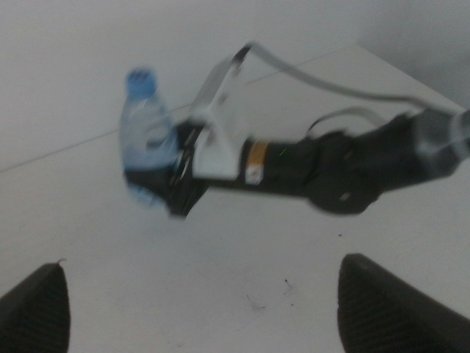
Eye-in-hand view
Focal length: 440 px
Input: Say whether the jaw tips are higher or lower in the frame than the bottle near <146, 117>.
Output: lower
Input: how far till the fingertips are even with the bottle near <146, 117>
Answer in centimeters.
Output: ~35.5 cm
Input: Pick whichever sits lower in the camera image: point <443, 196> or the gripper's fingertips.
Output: the gripper's fingertips
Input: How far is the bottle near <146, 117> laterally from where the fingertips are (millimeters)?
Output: 49 mm to the left
